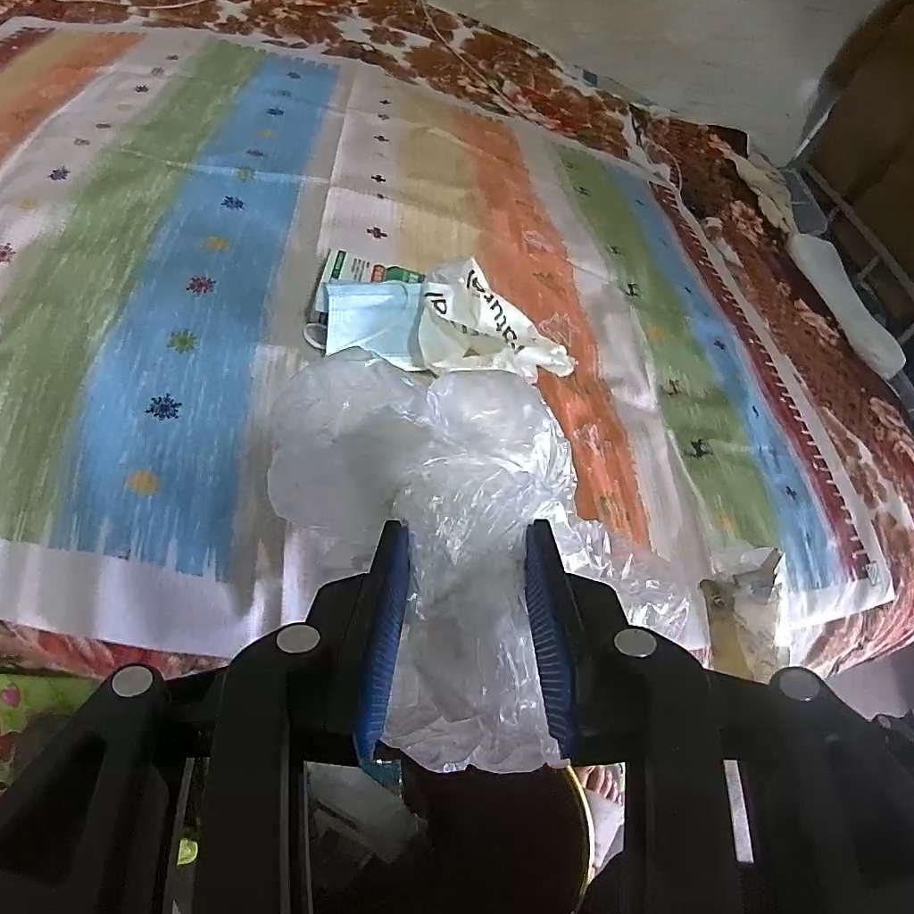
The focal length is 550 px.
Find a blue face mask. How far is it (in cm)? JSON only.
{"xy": [375, 318], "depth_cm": 39.0}
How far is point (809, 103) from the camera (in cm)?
110.5
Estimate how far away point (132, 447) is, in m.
0.291
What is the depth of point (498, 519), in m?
0.121
